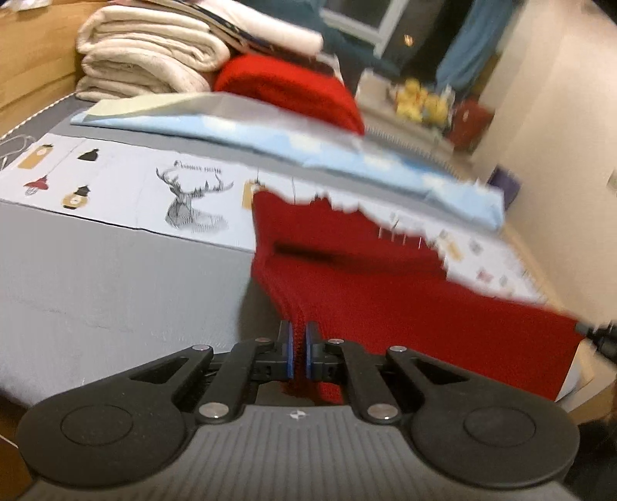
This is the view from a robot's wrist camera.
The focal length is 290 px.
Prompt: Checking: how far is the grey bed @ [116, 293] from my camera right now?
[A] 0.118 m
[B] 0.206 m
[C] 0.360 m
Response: [C] 0.360 m

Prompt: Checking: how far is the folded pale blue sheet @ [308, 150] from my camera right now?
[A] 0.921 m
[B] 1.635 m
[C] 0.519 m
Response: [A] 0.921 m

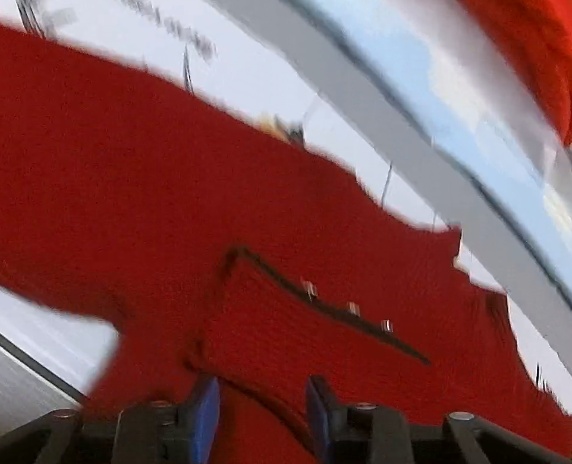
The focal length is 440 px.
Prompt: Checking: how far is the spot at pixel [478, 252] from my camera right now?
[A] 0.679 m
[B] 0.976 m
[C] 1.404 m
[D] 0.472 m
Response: [D] 0.472 m

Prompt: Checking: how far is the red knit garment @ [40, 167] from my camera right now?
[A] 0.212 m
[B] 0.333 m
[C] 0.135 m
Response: [A] 0.212 m

